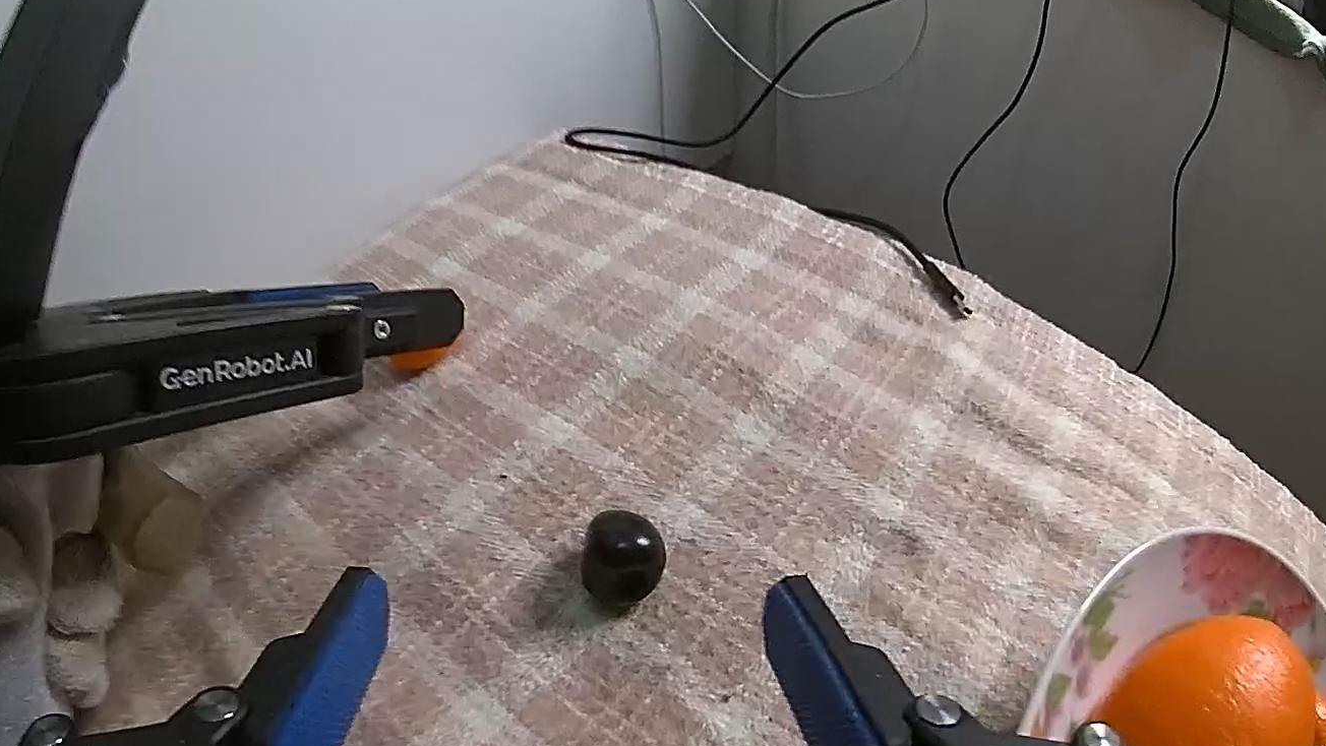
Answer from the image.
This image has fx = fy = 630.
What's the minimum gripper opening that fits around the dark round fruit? roughly 21mm
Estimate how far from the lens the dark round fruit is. roughly 150mm
